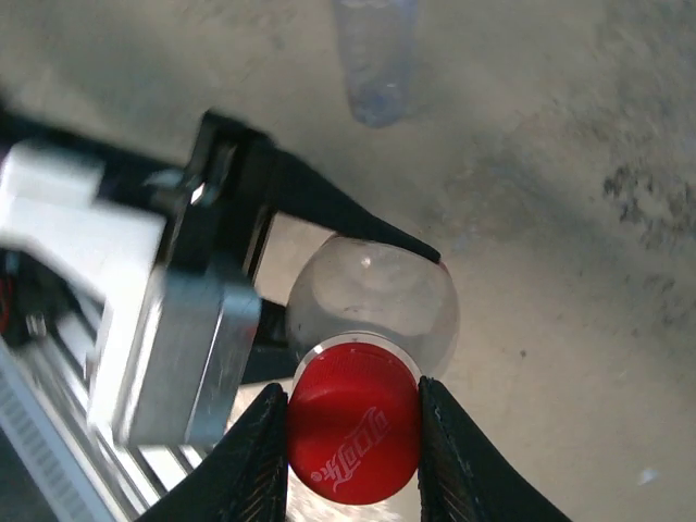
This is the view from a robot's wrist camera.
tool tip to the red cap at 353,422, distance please approx 1.6 centimetres
